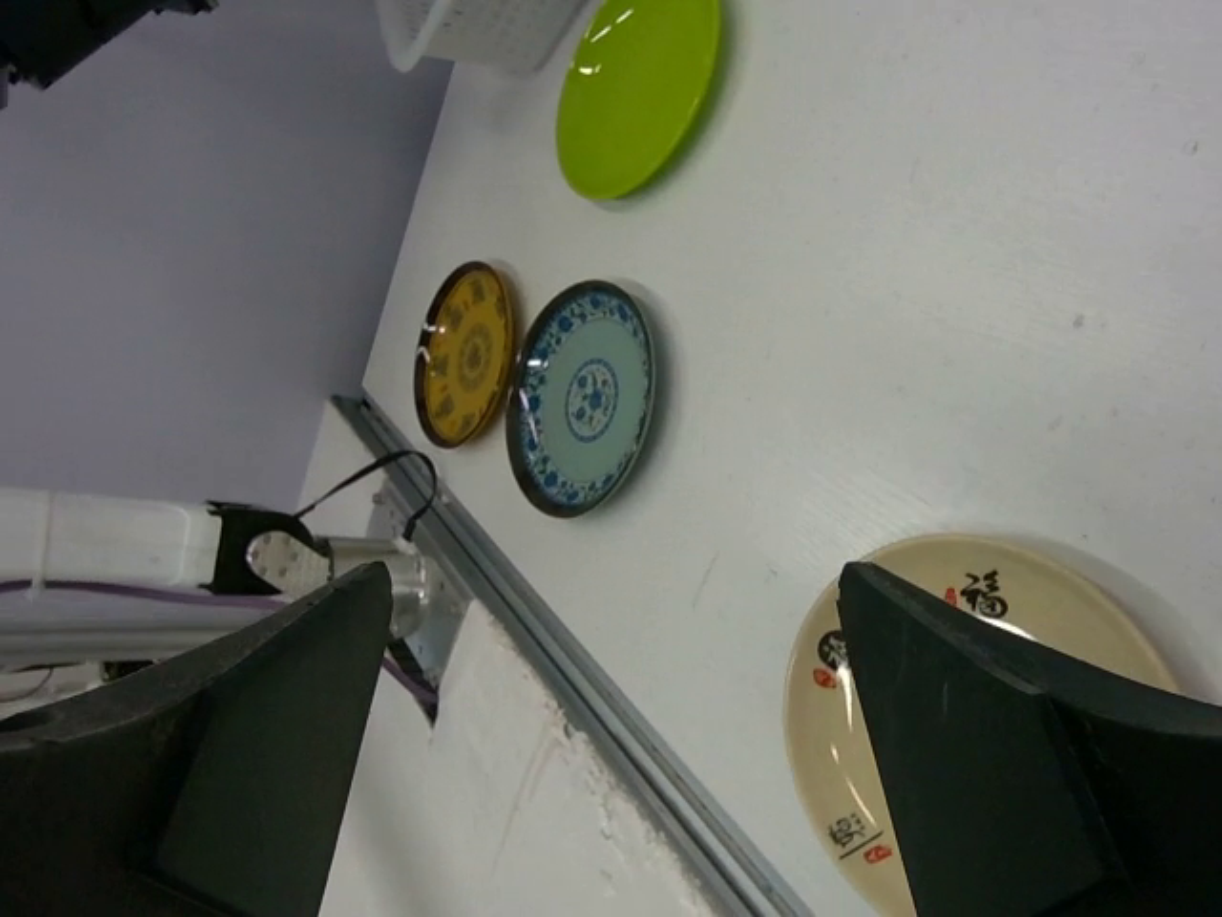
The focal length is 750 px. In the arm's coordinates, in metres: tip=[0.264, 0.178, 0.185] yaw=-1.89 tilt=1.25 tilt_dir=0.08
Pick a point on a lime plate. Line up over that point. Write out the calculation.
Lime plate: pixel (640, 86)
Where the gripper would land: (1012, 602)
Offset right in the picture ≈ -0.184 m
Offset up in the picture ≈ 0.327 m
Picture right, in the arm's axes = (cos(yaw), sin(yaw)) = (cos(-1.89), sin(-1.89)) = (-0.314, -0.949)
Picture up, in the arm's axes = (-sin(yaw), cos(yaw)) = (0.949, -0.314)
Move = offset right × picture right + offset up × picture up = -0.184 × (-0.314, -0.949) + 0.327 × (0.949, -0.314) = (0.368, 0.072) m
New position = tip + move = (0.264, 0.178) + (0.368, 0.072) = (0.632, 0.250) m
Length of the move = √(0.368² + 0.072²) = 0.375 m
Lined up before moving (within 0.02 m)? 0.375 ≥ 0.02, so no
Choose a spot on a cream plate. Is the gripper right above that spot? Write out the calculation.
Cream plate: pixel (835, 742)
Where the gripper would land: (1012, 602)
Offset right in the picture ≈ -0.078 m
Offset up in the picture ≈ -0.055 m
Picture right, in the arm's axes = (cos(yaw), sin(yaw)) = (cos(-1.89), sin(-1.89)) = (-0.314, -0.949)
Picture up, in the arm's axes = (-sin(yaw), cos(yaw)) = (0.949, -0.314)
Move = offset right × picture right + offset up × picture up = -0.078 × (-0.314, -0.949) + (-0.055) × (0.949, -0.314) = (-0.028, 0.091) m
New position = tip + move = (0.264, 0.178) + (-0.028, 0.091) = (0.236, 0.269) m
Length of the move = √((-0.028)² + 0.091²) = 0.095 m
Lined up (within 0.02 m)? 0.095 ≥ 0.02, so no
